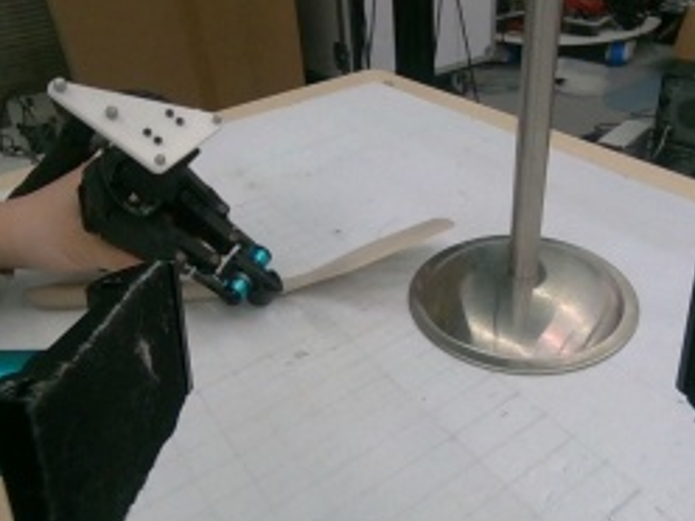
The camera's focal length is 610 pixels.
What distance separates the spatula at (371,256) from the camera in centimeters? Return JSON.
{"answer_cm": 42.2}
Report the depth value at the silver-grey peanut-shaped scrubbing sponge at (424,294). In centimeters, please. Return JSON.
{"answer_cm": null}
